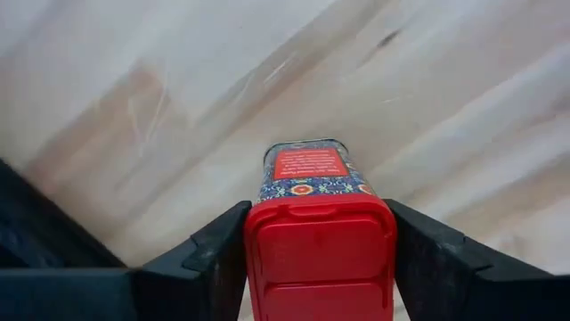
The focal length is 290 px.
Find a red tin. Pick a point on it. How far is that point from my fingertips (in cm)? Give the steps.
Where the fingertips would meet: pixel (313, 213), depth ≈ 11.0 cm
Red tin: pixel (319, 245), depth ≈ 8.0 cm
Ahead = object depth - fingertip depth = 8.0 - 11.0 = -3.0 cm
Right of the fingertips ≈ -0.1 cm
Down from the fingertips ≈ 0.4 cm
Straight-line distance = √(ahead² + right² + down²) = √((-3.0)² + (-0.1)² + 0.4²) = 3.0 cm
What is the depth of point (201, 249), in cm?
6.8
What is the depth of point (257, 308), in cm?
8.7
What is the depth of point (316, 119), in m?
0.166
